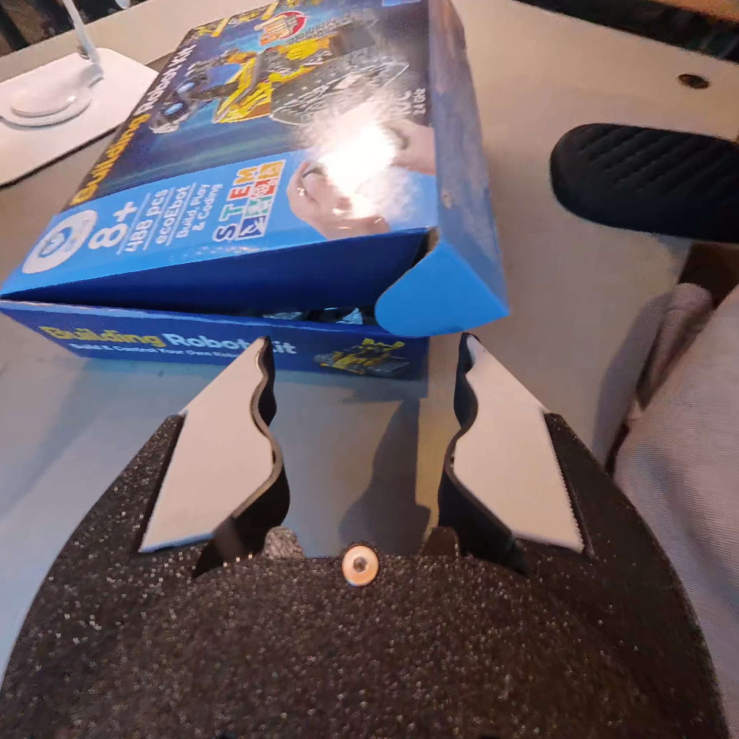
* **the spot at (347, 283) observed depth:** 0.140 m.
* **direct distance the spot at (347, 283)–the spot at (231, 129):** 0.118 m.
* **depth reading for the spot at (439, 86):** 0.148 m.
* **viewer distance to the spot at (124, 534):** 0.060 m.
